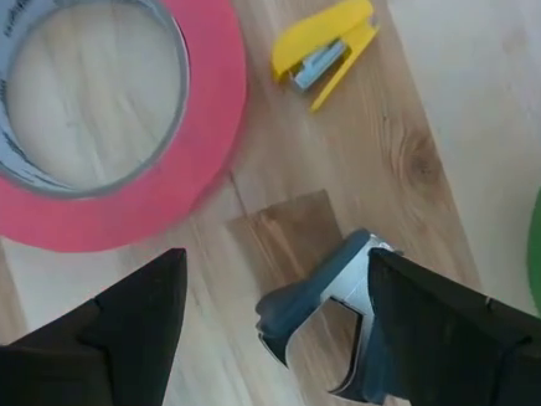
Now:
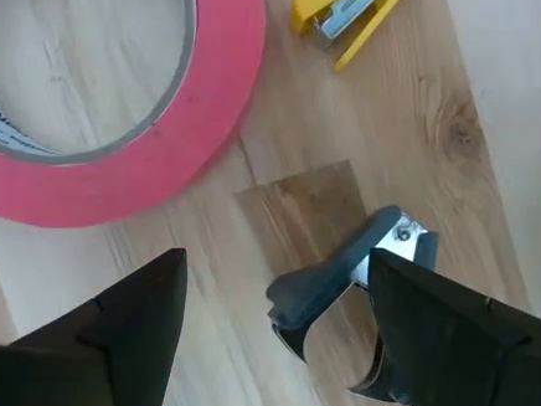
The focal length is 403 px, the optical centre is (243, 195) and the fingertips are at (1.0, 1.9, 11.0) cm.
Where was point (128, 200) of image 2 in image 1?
[134, 228]
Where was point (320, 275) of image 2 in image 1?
[301, 290]
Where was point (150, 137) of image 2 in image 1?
[153, 173]
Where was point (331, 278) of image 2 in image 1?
[311, 292]
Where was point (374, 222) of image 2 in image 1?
[347, 244]
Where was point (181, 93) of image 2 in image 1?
[179, 135]
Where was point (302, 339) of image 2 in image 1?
[284, 346]
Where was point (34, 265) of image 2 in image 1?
[51, 286]
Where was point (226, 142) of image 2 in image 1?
[218, 176]
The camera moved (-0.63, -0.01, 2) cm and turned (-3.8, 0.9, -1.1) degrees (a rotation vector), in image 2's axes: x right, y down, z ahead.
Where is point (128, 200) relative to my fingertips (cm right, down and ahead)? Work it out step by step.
Match in image 1: (134, 228)
Lens distortion: small
With the camera's turn undone = (134, 228) rotated by (3.8, -0.9, 1.1) degrees = (127, 199)
Shift in x = 127 − 128 = -1 px, too small to triangulate
Estimated depth ≈ 11.4 cm
Right of the camera = (x − centre x) × depth / focal length = (128 − 243) × 11.4 / 403 = -3.3 cm
Down from the camera = (y − centre y) × depth / focal length = (200 − 195) × 11.4 / 403 = 0.1 cm
From the fingertips = (right, down, depth) − fingertips = (-3.3, 0.1, 11.4) − (1.0, 1.9, 11.0) = (-4.3, -1.8, 0.4) cm
Would closing now pinch that exact spot? maybe
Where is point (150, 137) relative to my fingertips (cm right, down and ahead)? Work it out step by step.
Match in image 1: (153, 173)
Lens distortion: small
With the camera's turn undone = (153, 173) rotated by (3.8, -0.9, 1.1) degrees = (146, 144)
Shift in y = 144 − 137 = 7 px, too small to triangulate
Estimated depth ≈ 11.3 cm
Right of the camera = (x − centre x) × depth / focal length = (150 − 243) × 11.3 / 403 = -2.6 cm
Down from the camera = (y − centre y) × depth / focal length = (137 − 195) × 11.3 / 403 = -1.6 cm
From the fingertips = (right, down, depth) − fingertips = (-2.6, -1.6, 11.3) − (1.0, 1.9, 11.0) = (-3.6, -3.5, 0.3) cm
Would closing now pinch that exact spot? no
